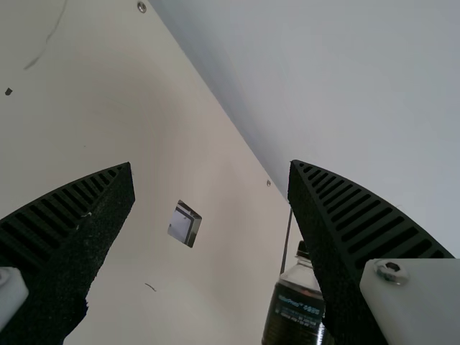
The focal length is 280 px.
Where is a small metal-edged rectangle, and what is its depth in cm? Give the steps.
Location: (185, 224)
Opposite edges: (179, 240), (190, 207)
Size in pixels = √((190 − 179)² + (240 − 207)²) = 35 px
Physical size ≈ 4.9 cm
Distance from the camera = focal length × physical size / size in pixels = 280 × 4.9 / 35 = 39.2 cm
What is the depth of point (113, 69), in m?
0.313
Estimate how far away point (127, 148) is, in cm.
32.6
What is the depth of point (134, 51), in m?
0.335
